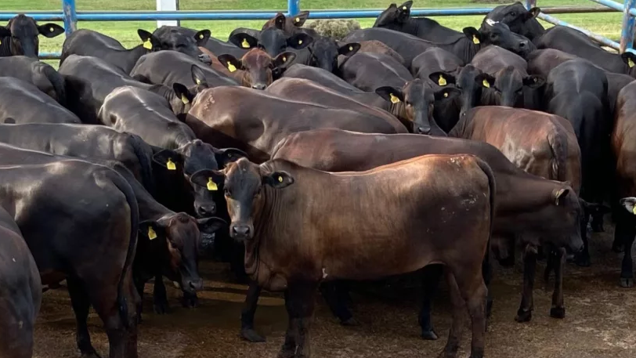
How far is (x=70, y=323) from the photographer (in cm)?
708

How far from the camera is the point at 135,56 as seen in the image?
10979mm

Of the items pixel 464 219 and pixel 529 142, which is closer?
pixel 464 219

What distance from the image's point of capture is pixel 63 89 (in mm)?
9379

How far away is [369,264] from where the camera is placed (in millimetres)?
6436

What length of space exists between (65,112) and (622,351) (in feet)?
15.4

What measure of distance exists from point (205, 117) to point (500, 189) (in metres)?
2.65

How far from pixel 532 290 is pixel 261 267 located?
2.00m

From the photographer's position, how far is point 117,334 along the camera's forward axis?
6088 millimetres

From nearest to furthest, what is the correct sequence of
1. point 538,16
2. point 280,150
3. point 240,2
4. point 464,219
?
point 464,219 < point 280,150 < point 538,16 < point 240,2

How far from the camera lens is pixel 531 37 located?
1242cm

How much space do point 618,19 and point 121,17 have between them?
12.7 metres

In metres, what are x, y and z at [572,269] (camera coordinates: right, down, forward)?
(2.07, 0.73, 8.37)

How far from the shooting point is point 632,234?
8.16 metres

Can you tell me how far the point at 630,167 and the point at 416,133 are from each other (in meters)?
1.74

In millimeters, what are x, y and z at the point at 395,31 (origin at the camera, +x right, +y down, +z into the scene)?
(887, -1693, 11853)

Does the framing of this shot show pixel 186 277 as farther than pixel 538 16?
No

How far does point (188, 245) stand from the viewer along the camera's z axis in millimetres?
6574

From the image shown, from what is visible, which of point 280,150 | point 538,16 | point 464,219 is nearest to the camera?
point 464,219

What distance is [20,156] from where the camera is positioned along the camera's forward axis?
21.5 feet

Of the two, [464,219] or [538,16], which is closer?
[464,219]

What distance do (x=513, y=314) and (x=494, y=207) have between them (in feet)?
3.84

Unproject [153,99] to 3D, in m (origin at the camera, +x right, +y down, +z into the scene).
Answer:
(-1.36, -0.66, 8.63)
